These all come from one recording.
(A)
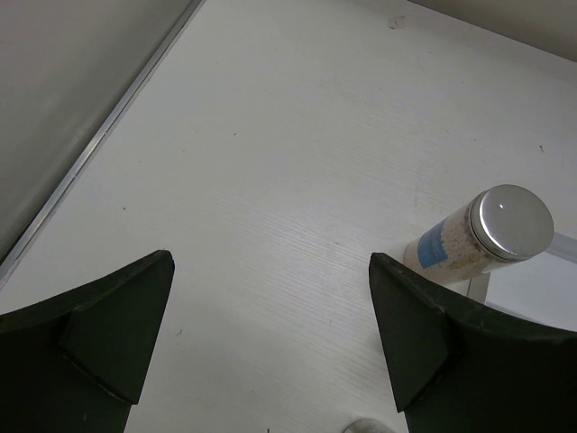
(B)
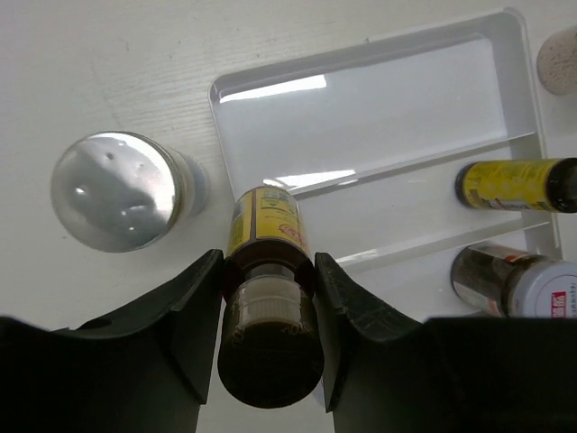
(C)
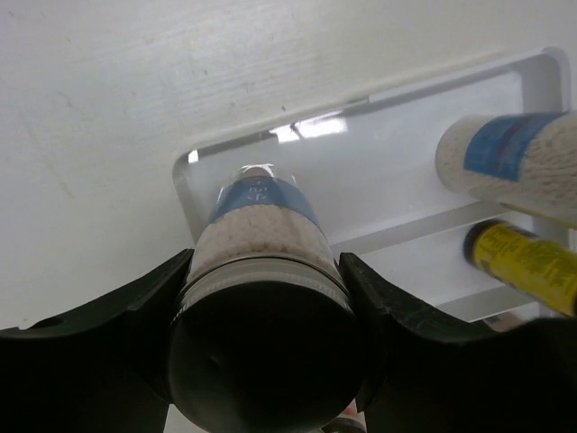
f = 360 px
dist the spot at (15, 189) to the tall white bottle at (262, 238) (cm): 22.9
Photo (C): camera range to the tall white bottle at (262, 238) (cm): 11.1
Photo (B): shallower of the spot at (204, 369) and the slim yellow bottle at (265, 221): spot at (204, 369)
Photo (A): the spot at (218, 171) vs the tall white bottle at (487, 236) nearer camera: tall white bottle at (487, 236)
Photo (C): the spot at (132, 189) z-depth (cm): 25.6
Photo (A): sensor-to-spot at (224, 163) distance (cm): 42.6
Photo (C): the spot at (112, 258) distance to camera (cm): 26.8
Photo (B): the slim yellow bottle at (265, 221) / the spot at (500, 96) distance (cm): 30.0
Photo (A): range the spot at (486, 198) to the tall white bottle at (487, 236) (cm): 2.9
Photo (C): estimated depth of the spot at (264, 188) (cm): 16.1
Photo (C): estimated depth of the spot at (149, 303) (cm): 9.6
